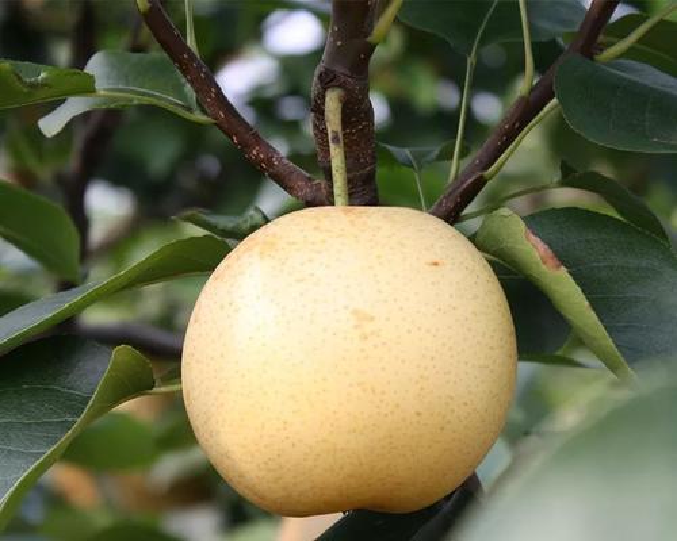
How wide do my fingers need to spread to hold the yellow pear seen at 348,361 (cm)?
My estimate is 7.8cm.

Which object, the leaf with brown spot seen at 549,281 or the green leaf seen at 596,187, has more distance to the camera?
Farther: the green leaf

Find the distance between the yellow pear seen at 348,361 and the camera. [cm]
Looks like 44.1cm.

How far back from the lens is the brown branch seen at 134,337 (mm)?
I'd say 800mm.

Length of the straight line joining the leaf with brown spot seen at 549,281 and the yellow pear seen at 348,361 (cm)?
Around 6.0cm.

